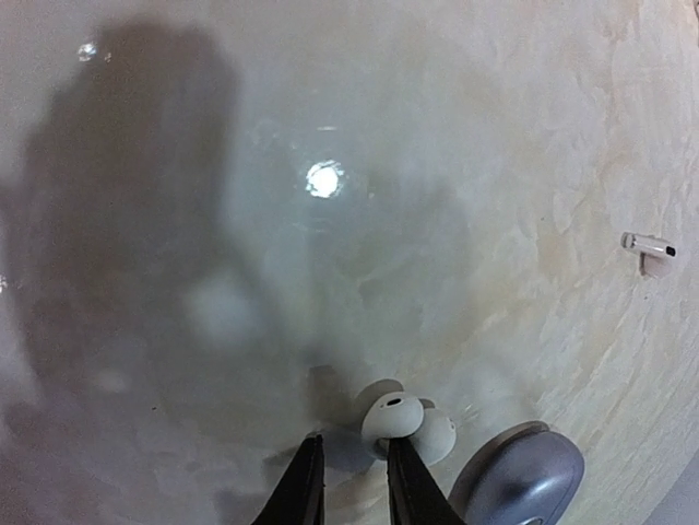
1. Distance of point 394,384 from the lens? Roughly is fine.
about 97 mm
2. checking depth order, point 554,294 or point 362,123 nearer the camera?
point 362,123
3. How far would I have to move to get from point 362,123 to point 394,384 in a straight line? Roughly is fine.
about 67 mm
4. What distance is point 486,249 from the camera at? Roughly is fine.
about 94 mm
